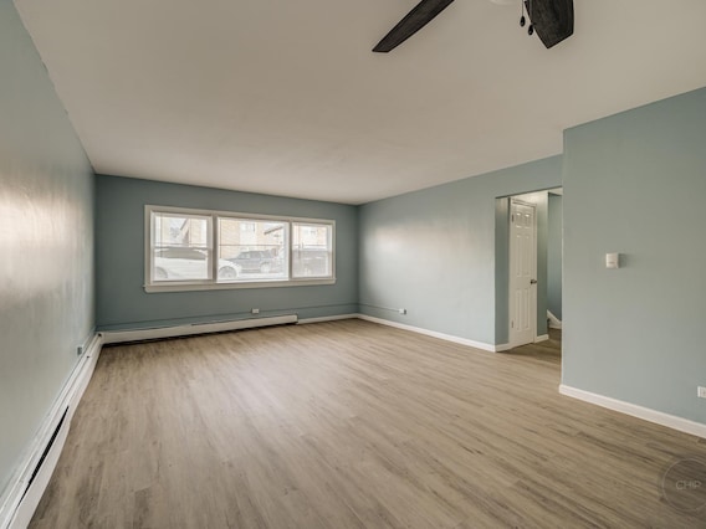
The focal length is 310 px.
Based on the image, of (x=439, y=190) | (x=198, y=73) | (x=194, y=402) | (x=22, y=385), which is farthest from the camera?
(x=439, y=190)

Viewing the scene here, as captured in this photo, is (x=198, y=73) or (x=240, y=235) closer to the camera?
(x=198, y=73)

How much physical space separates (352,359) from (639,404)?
2.77 m

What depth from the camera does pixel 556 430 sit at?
2.48 m

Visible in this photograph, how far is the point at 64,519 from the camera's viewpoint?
4.80 feet

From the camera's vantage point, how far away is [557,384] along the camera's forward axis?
11.2 ft

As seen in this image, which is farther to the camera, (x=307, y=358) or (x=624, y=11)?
(x=307, y=358)

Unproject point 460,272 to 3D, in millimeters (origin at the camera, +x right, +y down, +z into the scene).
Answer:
(1677, 126, 5003)

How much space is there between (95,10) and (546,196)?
19.2 ft

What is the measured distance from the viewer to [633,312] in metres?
2.80

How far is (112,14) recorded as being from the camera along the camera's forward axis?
155 cm

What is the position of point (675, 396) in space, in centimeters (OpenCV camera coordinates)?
(251, 104, 257)

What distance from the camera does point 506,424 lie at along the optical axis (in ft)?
8.33

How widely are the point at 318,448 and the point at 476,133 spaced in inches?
124

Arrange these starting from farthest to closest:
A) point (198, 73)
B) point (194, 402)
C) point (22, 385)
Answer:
point (194, 402) → point (198, 73) → point (22, 385)

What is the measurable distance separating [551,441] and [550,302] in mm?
4653

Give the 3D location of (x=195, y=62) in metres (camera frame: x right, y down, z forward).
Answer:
(-1.03, -1.31, 1.97)

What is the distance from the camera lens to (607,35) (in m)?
1.84

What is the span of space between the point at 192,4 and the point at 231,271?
457 centimetres

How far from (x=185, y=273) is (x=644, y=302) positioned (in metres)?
5.83

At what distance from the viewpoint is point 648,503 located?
1739mm

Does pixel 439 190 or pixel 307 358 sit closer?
pixel 307 358

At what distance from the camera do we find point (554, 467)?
2.01m
